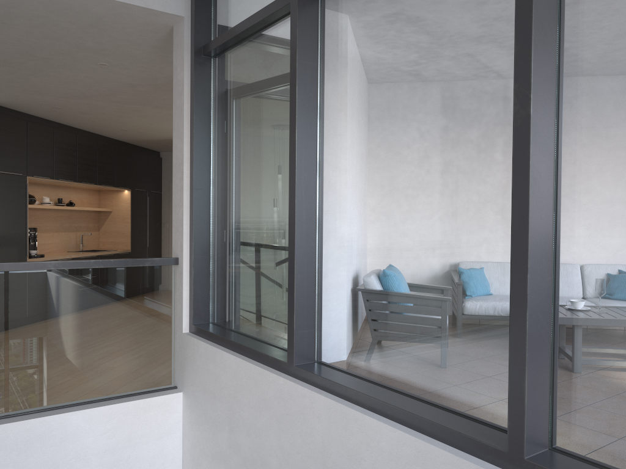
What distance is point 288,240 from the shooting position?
2630mm

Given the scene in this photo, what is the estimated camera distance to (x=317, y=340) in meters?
2.65

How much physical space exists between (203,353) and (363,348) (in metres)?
1.35

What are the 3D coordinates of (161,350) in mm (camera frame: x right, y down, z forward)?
(-1019, 784, 3651)

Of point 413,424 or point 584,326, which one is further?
point 413,424

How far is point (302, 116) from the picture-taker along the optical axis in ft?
8.51

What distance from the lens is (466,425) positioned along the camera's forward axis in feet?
6.06

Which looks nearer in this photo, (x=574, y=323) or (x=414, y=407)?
(x=574, y=323)

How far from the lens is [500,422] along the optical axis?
5.90ft

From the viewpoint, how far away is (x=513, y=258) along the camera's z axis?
162 cm

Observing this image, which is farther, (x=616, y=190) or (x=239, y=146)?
(x=239, y=146)

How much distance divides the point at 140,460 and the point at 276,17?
2.83 metres

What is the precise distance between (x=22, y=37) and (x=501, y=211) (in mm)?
3824

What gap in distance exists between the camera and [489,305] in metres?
1.83

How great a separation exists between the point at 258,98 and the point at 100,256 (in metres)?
6.26

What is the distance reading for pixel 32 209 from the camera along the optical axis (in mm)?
7797

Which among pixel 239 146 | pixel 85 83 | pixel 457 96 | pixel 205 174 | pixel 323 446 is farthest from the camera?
pixel 85 83

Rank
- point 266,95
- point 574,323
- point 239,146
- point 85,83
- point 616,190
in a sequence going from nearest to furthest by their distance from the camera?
point 616,190 < point 574,323 < point 266,95 < point 239,146 < point 85,83

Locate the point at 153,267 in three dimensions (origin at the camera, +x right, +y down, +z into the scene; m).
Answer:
(-1.06, 0.22, 3.61)

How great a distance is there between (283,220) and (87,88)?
3.72m

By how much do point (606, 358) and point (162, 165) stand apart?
997cm

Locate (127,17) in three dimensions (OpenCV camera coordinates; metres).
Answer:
(-1.23, -1.44, 3.60)

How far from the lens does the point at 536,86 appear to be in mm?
1578
